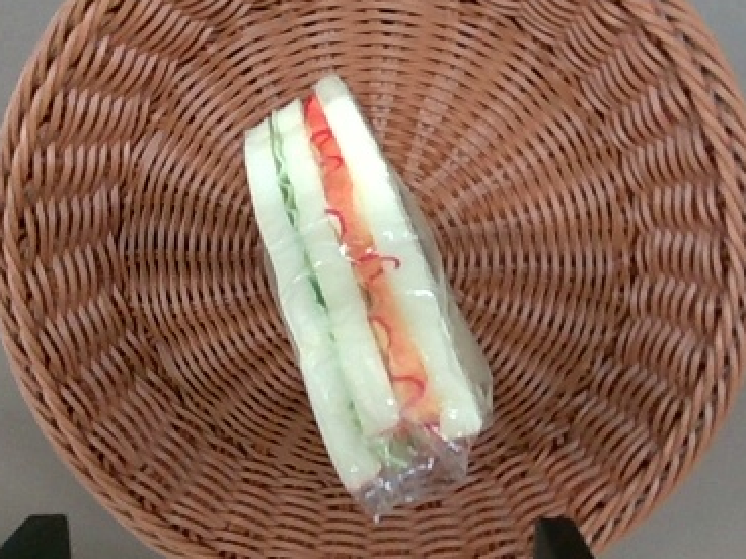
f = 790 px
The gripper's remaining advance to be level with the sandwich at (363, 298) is 8.8 centimetres.
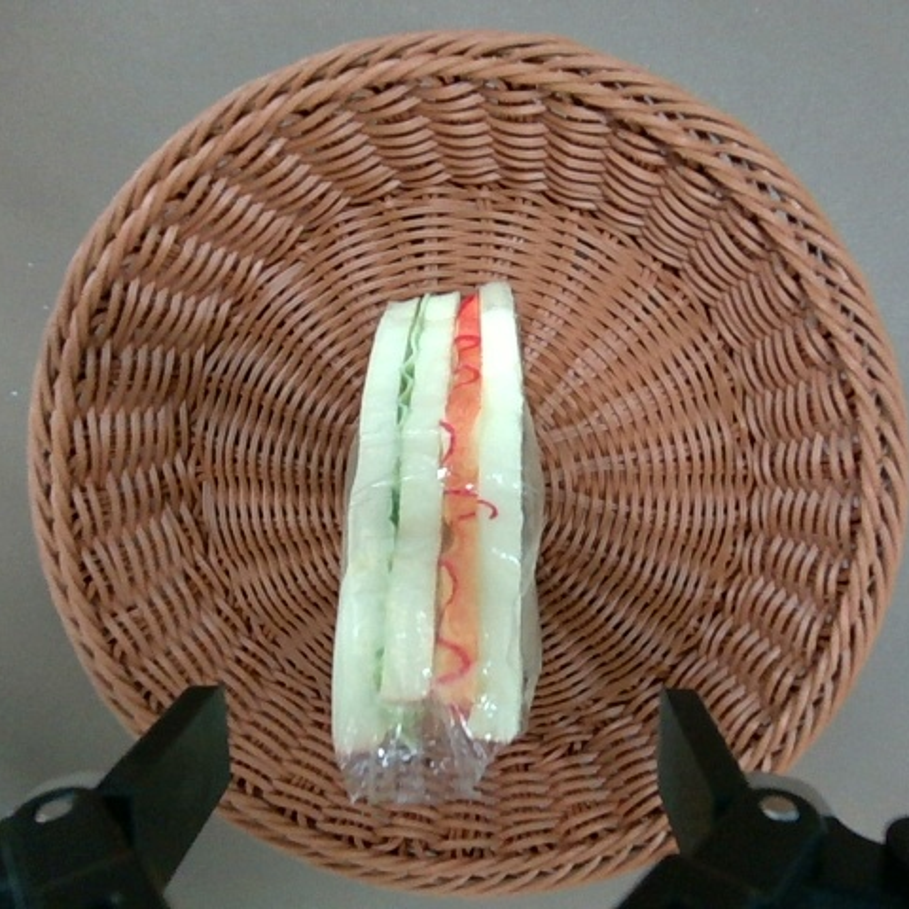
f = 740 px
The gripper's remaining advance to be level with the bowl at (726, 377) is 12.0 centimetres.
